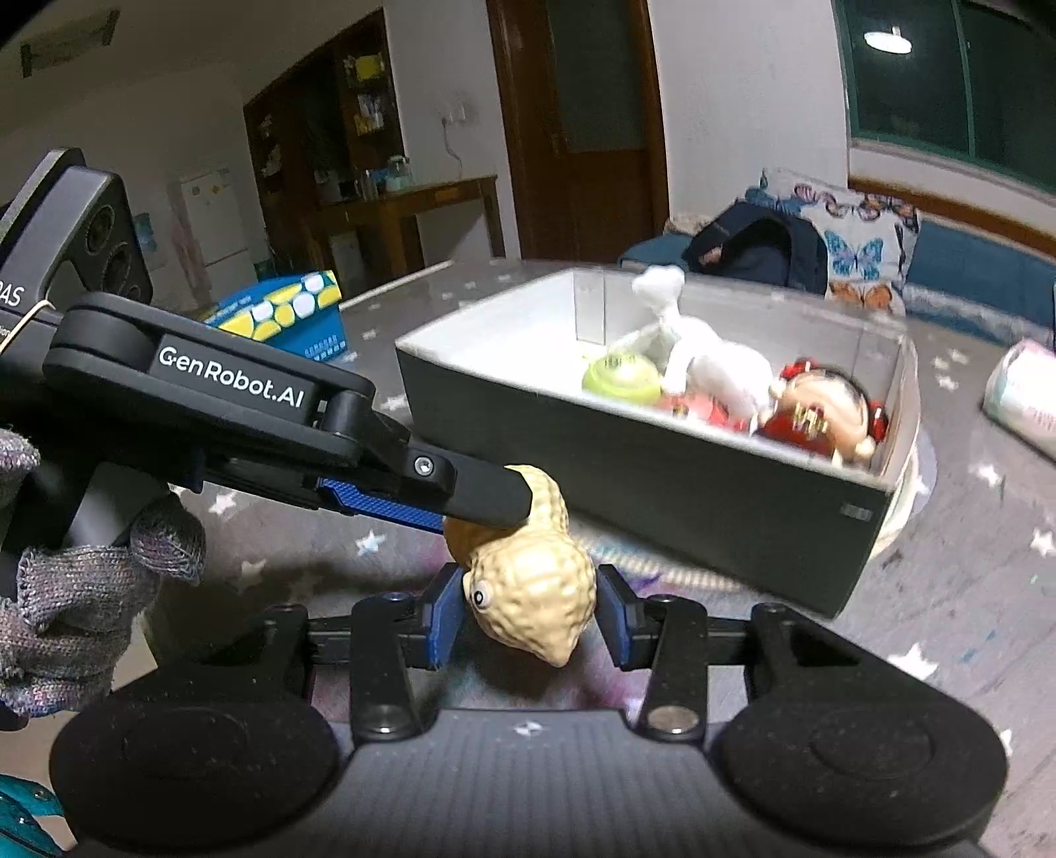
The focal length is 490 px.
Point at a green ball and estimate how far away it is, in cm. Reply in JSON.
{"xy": [628, 377], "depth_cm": 26.8}
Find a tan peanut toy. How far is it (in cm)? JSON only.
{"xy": [529, 585], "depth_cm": 12.4}
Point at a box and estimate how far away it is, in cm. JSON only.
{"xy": [493, 377], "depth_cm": 23.6}
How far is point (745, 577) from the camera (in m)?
0.193
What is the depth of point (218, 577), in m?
0.239
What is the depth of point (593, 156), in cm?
206.0
